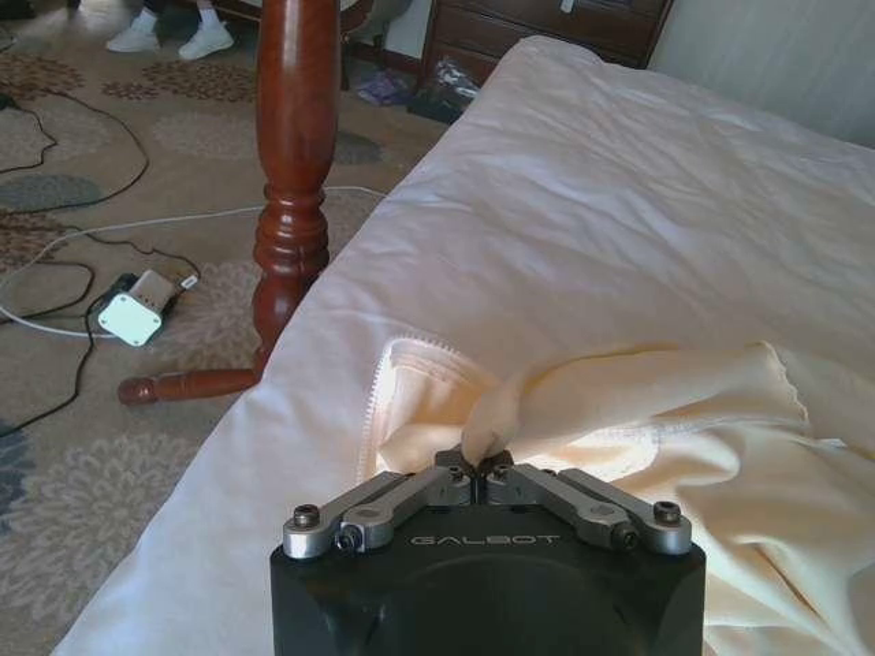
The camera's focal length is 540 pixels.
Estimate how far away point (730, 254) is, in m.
0.613
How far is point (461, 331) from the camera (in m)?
0.378
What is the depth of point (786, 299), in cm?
57.0
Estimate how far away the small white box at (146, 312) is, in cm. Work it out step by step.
Real span ≈ 9.4 cm
Endpoints: (122, 293), (160, 324)
Span in the image = √((160 - 122)² + (324 - 293)²) = 49 px
Depth = focal length · real span / span in the image = 540 · 9.4 / 49 = 103.6 cm
